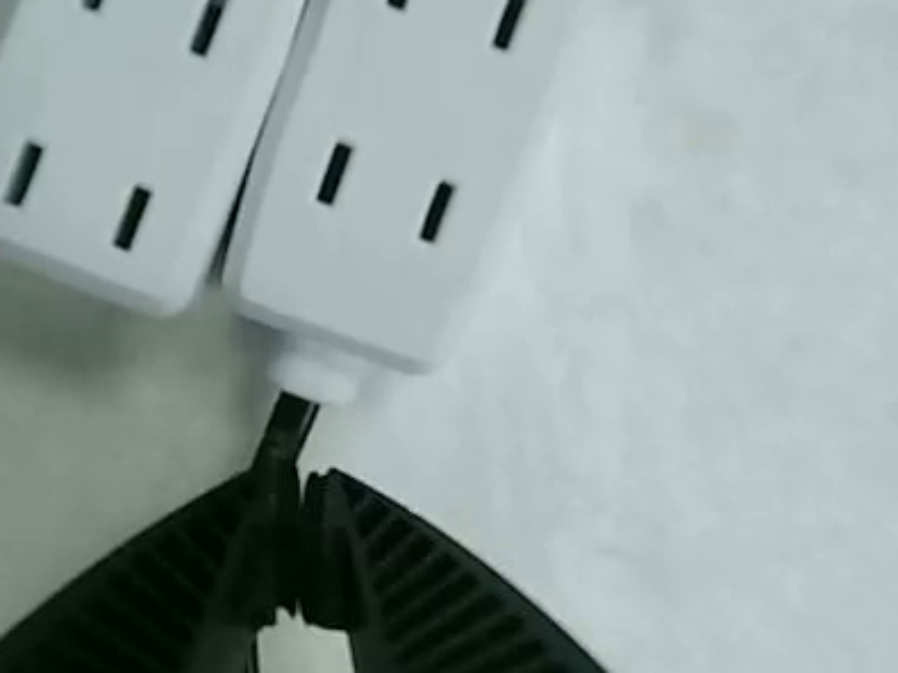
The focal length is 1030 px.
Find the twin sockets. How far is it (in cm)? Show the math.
Location: (394, 117)
Edge pixels: (281, 87), (515, 169)
Apparent size = √((515 − 281)² + (169 − 87)²) = 248 px
Real size ≈ 2.7 cm
Depth = focal length × real size ÷ apparent size = 1030 × 2.7 ÷ 248 = 11.2 cm
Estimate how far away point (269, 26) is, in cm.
11.0
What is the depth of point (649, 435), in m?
0.139
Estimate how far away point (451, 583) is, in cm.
10.7
